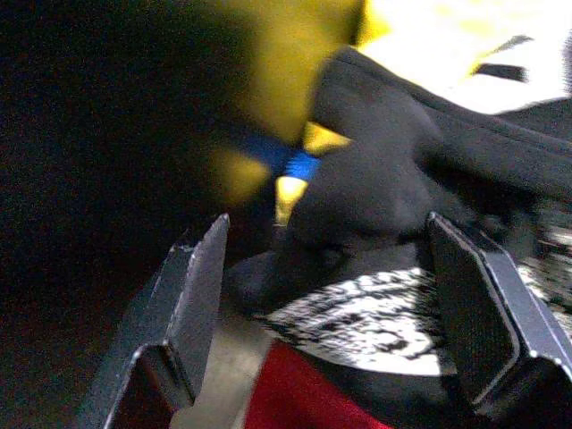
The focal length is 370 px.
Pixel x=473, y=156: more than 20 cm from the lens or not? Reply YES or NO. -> NO.
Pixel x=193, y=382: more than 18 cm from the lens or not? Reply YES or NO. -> NO.
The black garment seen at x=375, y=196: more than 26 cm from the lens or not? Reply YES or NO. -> NO.
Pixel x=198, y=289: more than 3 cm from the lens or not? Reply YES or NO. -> YES.
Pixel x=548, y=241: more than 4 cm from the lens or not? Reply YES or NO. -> YES.
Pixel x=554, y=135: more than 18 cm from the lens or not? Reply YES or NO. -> NO.
